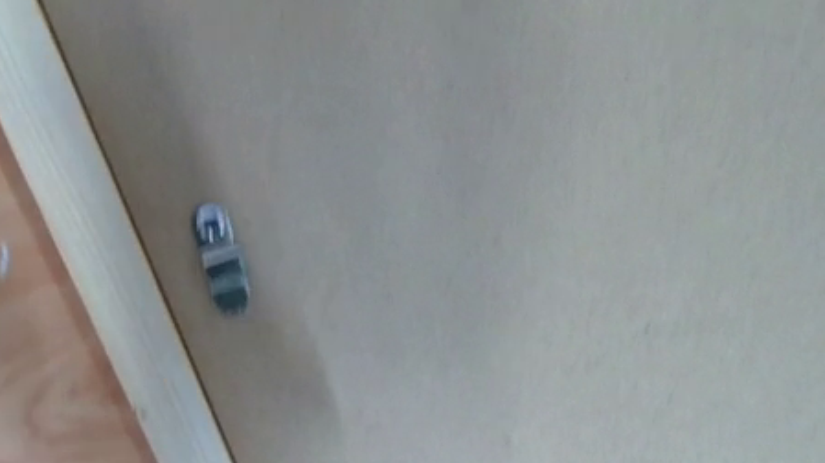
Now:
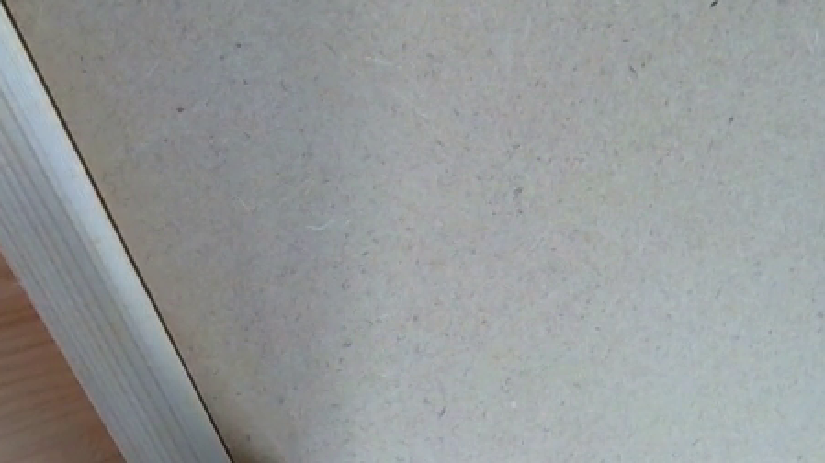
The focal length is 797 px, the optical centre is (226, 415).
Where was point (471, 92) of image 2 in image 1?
[471, 380]
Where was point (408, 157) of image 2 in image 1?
[428, 416]
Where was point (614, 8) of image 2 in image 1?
[572, 332]
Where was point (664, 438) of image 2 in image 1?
out of view
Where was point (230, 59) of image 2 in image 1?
[312, 357]
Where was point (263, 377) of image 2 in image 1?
out of view
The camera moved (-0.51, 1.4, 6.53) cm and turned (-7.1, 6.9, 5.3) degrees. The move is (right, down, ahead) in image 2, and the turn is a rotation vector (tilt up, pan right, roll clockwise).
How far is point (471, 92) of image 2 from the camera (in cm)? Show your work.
In image 1: (471, 380)
Lens distortion: small
Without the rotation = (471, 380) rotated by (7.1, -6.9, -5.3) degrees = (363, 265)
Disparity in y = 265 − 92 = 173 px
Pixels from centre = 265 − 415 = -150 px
Depth = (focal length × move down − pixels from centre × move ahead) / disparity = (797 × 1.4 − (-150) × 6.53) / 173 = (1115.8 − (-979.5)) / 173 = 2095.3 / 173 = 12.1 cm
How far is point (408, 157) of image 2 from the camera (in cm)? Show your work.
In image 1: (428, 416)
Lens distortion: small
Without the rotation = (428, 416) rotated by (7.1, -6.9, -5.3) degrees = (324, 304)
Disparity in y = 304 − 157 = 147 px
Pixels from centre = 304 − 415 = -111 px
Depth = (focal length × move down − pixels from centre × move ahead) / disparity = (797 × 1.4 − (-111) × 6.53) / 147 = (1115.8 − (-724.83)) / 147 = 1840.63 / 147 = 12.5 cm
